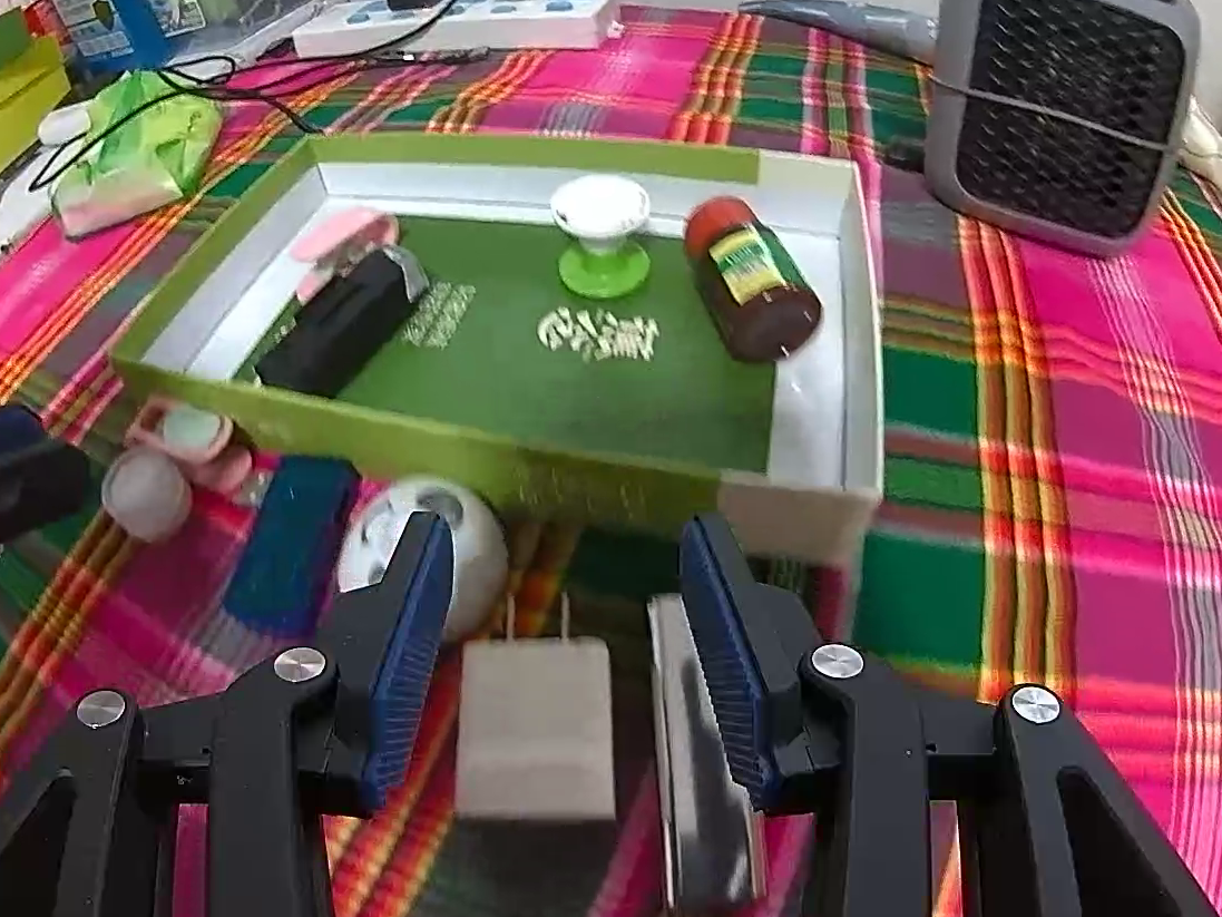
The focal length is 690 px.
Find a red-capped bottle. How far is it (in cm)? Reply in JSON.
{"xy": [753, 289], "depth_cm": 19.7}
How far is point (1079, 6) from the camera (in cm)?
17.4
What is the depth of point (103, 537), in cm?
19.1
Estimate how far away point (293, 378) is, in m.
0.20
